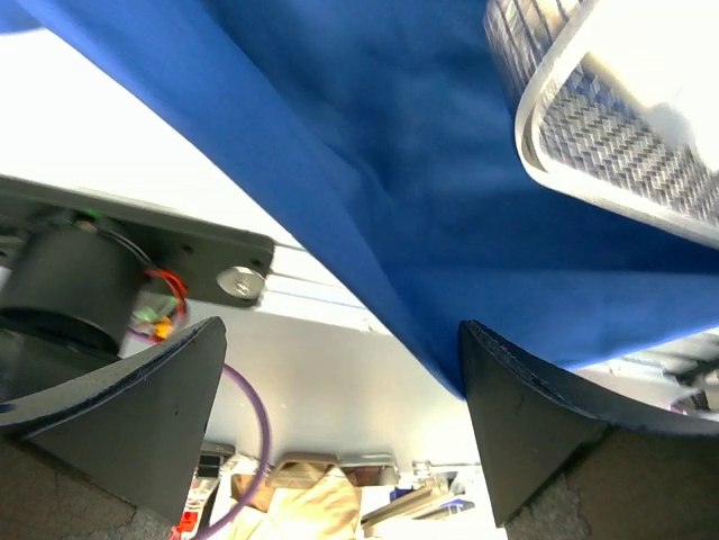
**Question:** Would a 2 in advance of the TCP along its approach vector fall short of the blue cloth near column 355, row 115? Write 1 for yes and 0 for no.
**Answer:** 1

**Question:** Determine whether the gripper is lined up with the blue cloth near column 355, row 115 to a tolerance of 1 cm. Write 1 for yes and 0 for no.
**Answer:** 0

